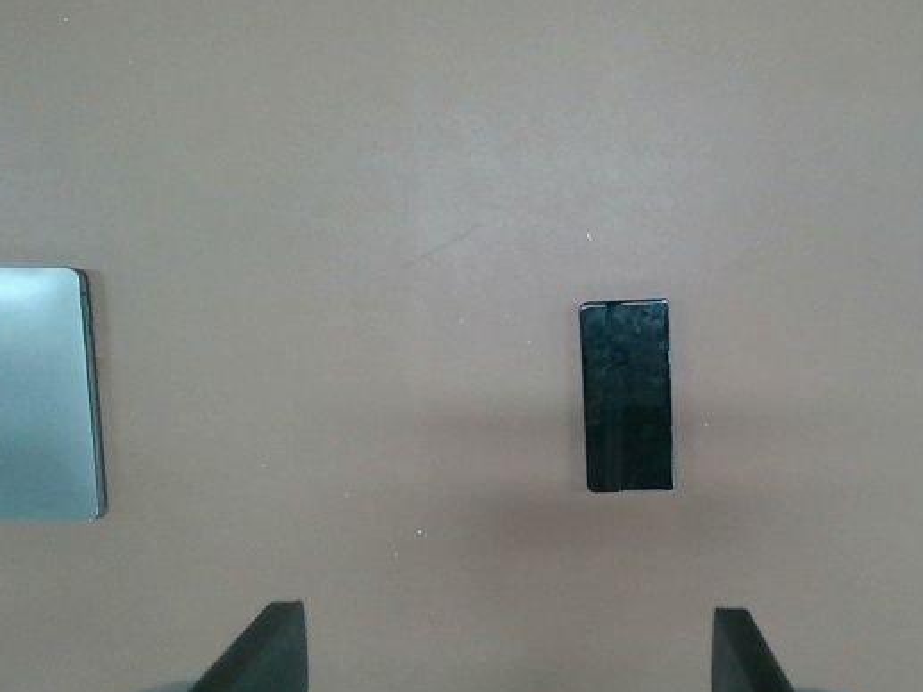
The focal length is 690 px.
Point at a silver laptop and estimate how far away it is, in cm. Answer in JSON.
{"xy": [43, 427], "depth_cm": 57.1}
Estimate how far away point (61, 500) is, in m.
0.58
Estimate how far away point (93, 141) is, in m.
0.55
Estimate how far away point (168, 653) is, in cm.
60.2
